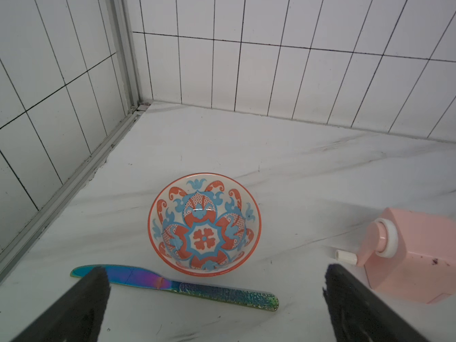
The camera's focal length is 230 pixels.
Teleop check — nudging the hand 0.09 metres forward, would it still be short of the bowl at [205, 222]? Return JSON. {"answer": true}
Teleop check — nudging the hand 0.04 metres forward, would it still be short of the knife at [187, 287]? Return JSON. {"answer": true}
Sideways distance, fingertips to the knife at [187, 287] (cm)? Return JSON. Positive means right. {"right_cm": -1.5}
